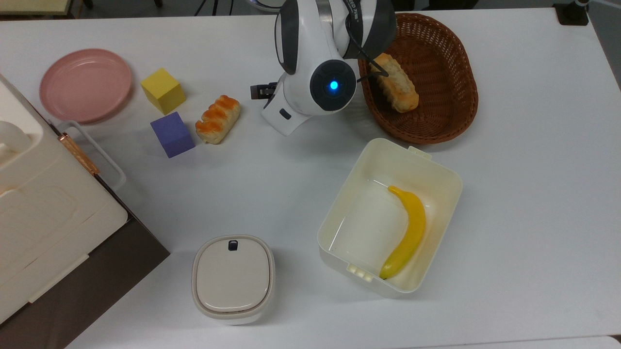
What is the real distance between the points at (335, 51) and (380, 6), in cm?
10.7
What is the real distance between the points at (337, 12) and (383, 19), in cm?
7.1
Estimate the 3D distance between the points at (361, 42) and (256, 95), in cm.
26.8
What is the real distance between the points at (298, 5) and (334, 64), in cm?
10.2
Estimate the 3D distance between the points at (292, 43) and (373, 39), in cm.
12.3
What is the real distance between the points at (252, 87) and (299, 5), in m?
0.272
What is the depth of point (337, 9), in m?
0.620
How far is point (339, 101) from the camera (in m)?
0.614
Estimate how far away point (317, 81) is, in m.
0.595
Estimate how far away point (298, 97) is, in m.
0.638
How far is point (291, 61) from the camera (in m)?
0.632
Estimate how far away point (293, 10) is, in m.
0.614
